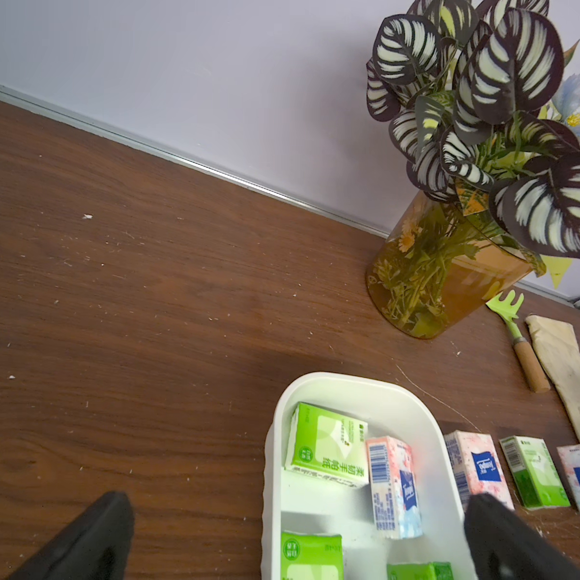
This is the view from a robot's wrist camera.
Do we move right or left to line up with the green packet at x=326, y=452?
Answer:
Right
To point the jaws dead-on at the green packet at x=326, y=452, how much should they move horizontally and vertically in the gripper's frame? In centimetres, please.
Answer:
Right by 1.8 cm and down by 14.2 cm
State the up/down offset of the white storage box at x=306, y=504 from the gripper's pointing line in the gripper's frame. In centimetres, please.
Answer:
Down by 18.1 cm
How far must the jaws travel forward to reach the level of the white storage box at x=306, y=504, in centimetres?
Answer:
~12.4 cm
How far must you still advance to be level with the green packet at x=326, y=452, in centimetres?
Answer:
~14.3 cm
